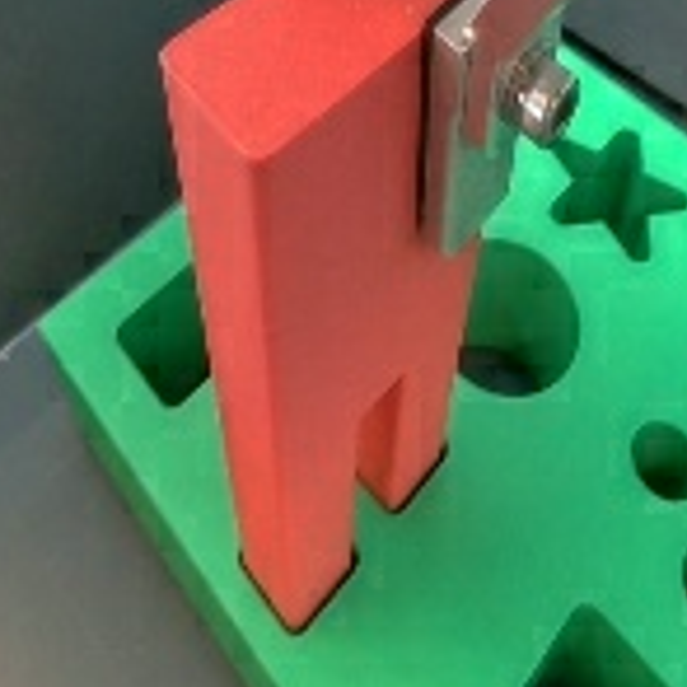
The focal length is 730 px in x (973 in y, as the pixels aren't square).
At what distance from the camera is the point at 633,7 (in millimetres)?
384

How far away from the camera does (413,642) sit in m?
0.199

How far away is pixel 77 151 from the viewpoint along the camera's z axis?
301 millimetres

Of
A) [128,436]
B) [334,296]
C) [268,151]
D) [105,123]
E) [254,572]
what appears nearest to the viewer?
[268,151]

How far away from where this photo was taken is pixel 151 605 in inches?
9.99

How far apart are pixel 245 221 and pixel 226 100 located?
1.3 centimetres

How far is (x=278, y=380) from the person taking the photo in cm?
13.0

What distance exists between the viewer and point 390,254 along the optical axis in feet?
0.443

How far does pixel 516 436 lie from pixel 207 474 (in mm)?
95

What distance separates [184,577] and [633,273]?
0.172 meters

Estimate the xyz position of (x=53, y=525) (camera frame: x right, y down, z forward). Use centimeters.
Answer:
(-10.4, 4.9, 26.7)

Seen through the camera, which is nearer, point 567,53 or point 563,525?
point 563,525

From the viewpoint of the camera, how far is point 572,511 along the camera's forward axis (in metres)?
0.215

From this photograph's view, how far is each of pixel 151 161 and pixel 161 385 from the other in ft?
0.291

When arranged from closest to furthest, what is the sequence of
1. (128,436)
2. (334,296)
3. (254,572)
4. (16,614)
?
(334,296), (254,572), (128,436), (16,614)

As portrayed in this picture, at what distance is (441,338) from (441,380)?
17 mm

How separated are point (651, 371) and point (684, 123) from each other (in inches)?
6.88

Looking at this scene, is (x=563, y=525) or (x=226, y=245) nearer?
(x=226, y=245)

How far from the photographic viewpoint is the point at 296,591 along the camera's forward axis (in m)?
0.184

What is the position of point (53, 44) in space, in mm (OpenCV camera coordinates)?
(-112, -87, 281)

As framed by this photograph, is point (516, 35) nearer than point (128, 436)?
Yes

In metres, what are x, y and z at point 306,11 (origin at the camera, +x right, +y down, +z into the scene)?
(-0.006, -0.038, 0.110)

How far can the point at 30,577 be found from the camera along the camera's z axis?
0.259 m
